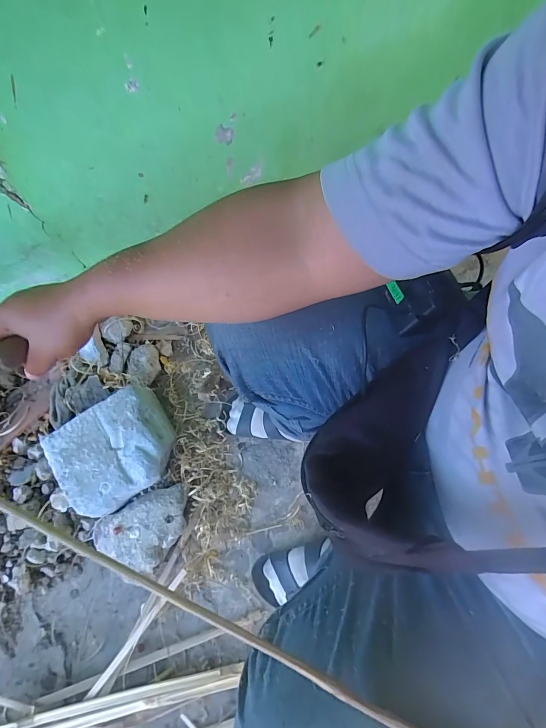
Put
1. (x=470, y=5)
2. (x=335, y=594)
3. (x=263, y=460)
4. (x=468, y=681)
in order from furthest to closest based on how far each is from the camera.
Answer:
1. (x=263, y=460)
2. (x=470, y=5)
3. (x=335, y=594)
4. (x=468, y=681)

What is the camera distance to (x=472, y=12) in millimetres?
504

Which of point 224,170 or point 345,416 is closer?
point 345,416

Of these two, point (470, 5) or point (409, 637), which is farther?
point (470, 5)

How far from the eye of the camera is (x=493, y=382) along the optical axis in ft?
0.91

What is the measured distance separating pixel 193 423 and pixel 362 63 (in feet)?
2.27

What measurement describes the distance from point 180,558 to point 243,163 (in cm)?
74.2

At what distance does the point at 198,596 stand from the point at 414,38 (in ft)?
3.27

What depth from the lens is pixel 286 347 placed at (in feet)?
1.18

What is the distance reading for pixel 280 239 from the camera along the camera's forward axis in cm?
29.2

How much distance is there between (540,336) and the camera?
226 mm

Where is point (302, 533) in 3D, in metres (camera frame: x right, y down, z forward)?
(0.059, 0.335, 0.698)

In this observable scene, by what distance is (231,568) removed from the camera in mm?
697

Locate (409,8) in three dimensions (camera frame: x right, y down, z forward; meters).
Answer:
(0.183, -0.476, 0.471)

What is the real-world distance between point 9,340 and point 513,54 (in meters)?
0.45

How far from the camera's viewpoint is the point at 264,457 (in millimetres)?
749

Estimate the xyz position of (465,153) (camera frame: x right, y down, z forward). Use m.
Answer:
(0.117, -0.128, 0.214)

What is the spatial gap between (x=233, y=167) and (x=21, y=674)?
1.00m

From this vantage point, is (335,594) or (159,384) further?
(159,384)

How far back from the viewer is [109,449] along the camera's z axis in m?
0.69

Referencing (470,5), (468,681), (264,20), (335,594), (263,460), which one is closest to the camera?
(468,681)

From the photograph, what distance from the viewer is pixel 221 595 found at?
0.68 meters

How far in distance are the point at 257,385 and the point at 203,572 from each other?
0.50 metres
